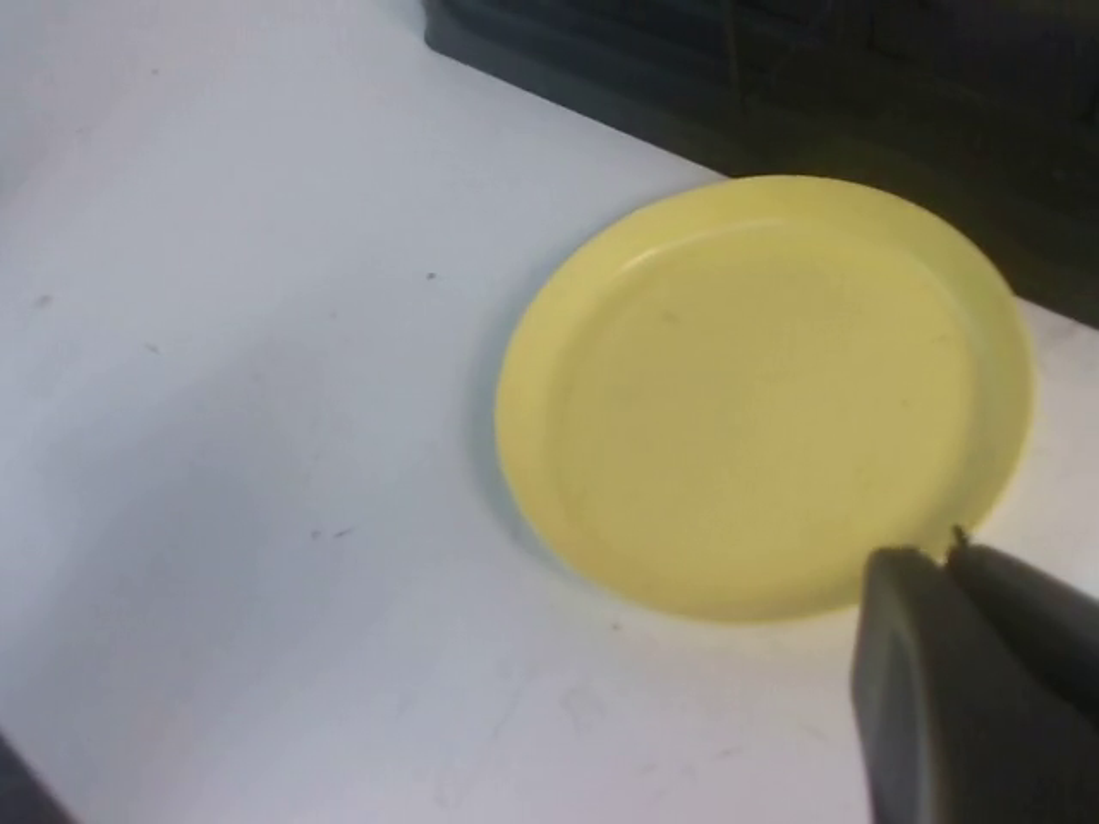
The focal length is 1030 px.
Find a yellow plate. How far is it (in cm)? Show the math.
Position in the image: (768, 385)
Opposite edges: (497, 398), (1031, 398)
Size in the image = 1031 - 497 = 534 px
Real size ≈ 19.1 cm
Depth = focal length * real size / size in the image = 1030 * 19.1 / 534 = 36.8 cm
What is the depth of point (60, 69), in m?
0.624
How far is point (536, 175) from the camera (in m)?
0.484
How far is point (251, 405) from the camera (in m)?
0.453
